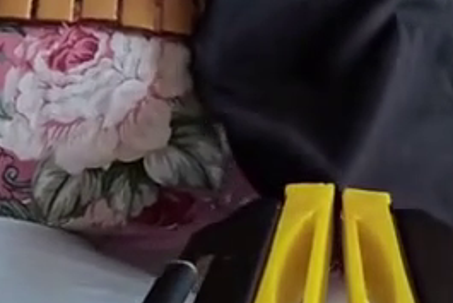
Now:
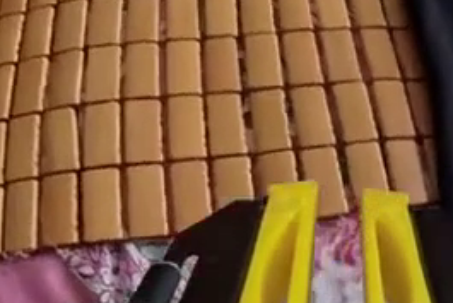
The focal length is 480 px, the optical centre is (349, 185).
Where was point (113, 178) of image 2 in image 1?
out of view
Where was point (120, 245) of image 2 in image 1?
out of view
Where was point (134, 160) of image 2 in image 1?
out of view
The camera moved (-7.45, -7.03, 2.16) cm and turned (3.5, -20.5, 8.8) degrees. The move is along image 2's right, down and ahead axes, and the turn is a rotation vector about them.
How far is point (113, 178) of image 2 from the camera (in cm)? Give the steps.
In image 1: out of view, so can't triangulate
Depth by eye ≈ 23.6 cm
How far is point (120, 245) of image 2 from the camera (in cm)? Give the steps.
In image 1: out of view, so can't triangulate
Depth by eye ≈ 23.0 cm
